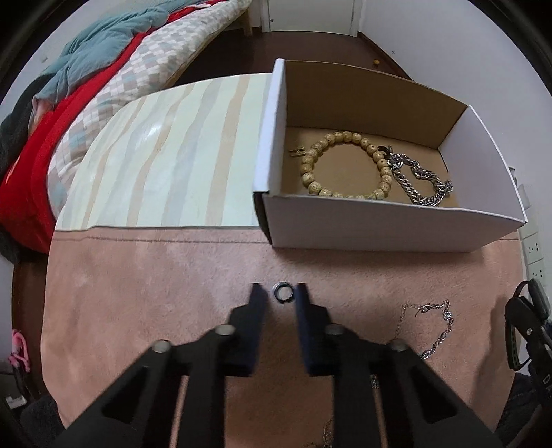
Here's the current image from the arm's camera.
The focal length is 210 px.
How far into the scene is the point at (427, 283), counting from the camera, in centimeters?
Around 12.5 centimeters.
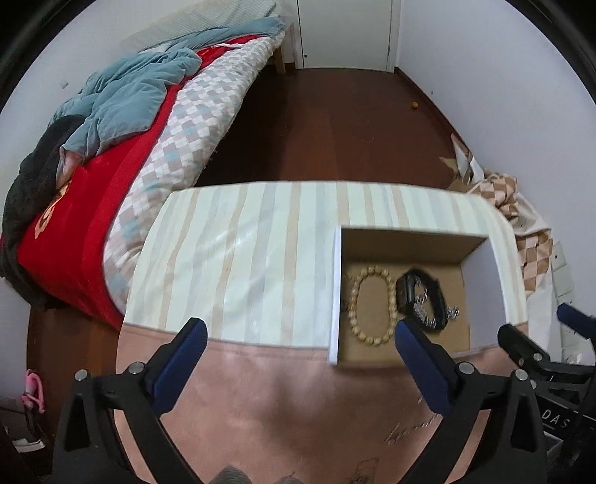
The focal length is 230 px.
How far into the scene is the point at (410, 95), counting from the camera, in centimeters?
Around 127.9 centimeters.
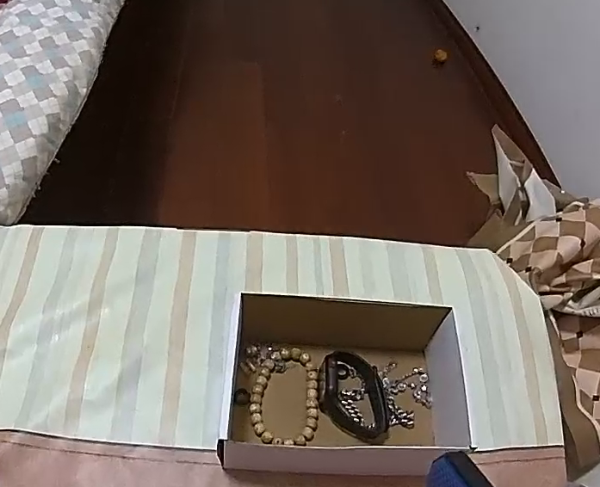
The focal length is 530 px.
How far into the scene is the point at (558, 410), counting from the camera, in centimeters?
Around 43.4 centimeters.
